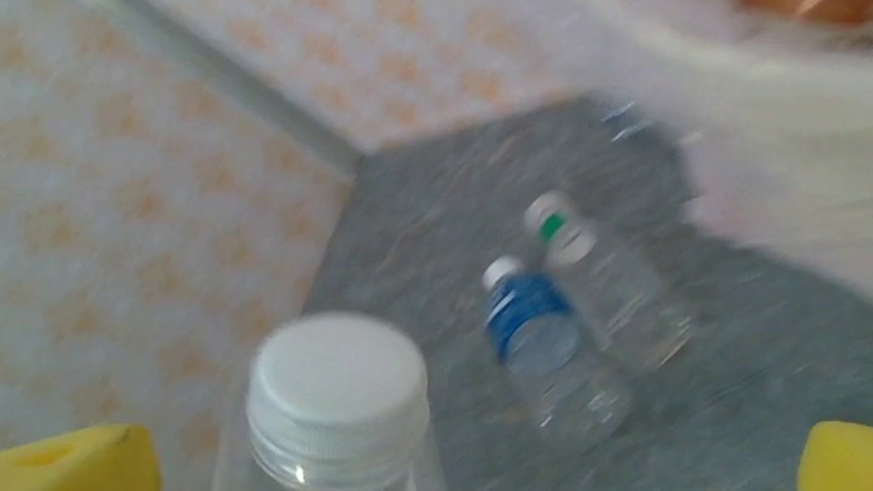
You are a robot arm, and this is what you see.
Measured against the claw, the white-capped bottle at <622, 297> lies right.
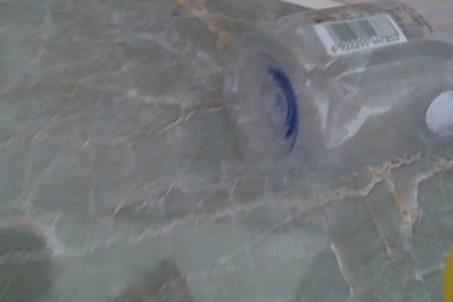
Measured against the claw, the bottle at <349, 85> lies right.
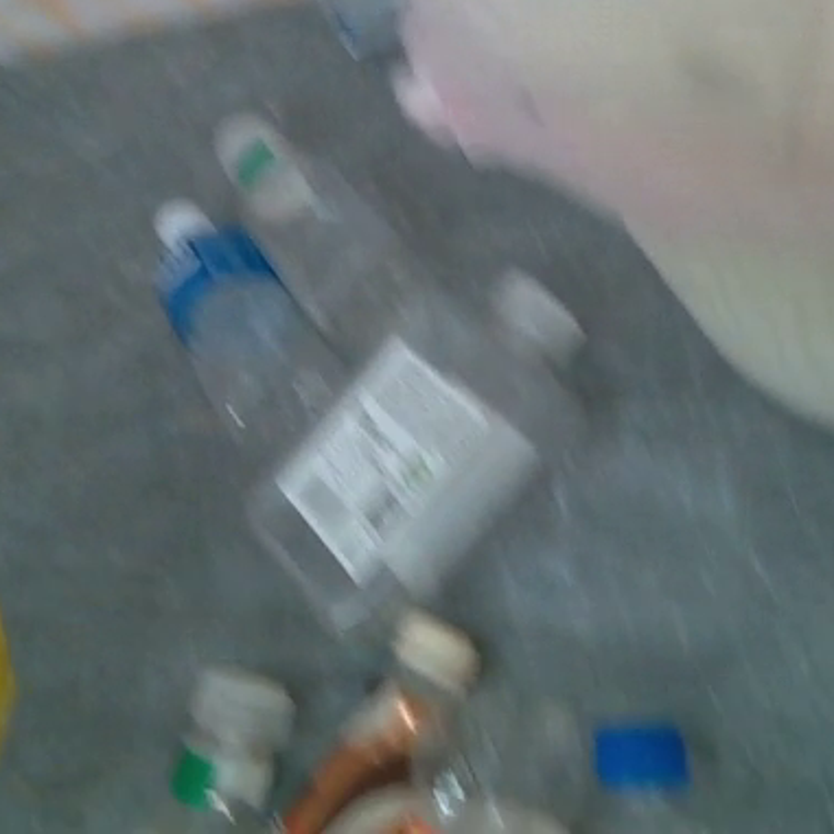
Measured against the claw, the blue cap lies right.
